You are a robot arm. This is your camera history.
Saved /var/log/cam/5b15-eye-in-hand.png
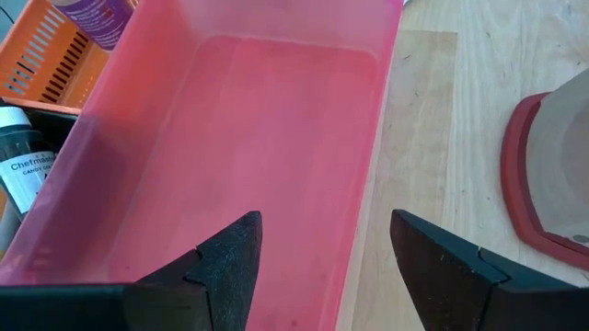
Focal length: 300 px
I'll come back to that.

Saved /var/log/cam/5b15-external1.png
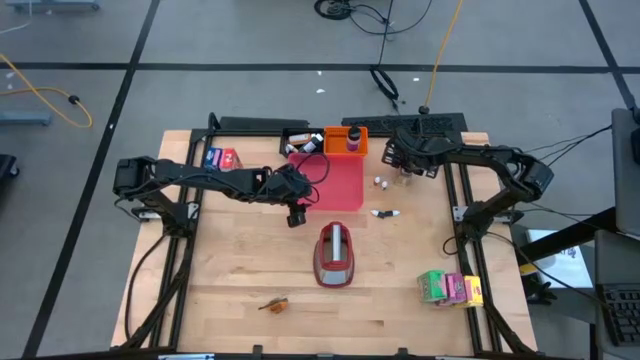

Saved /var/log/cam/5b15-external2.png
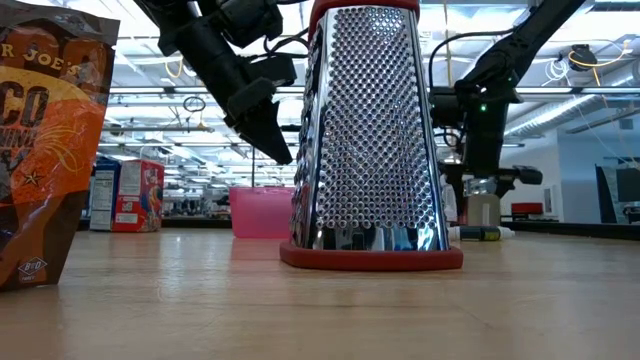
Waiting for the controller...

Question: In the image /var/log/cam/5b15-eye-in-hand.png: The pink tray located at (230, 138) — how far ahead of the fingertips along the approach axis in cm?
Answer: 14.1 centimetres

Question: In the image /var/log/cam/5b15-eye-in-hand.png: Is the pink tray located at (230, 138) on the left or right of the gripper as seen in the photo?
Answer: Left

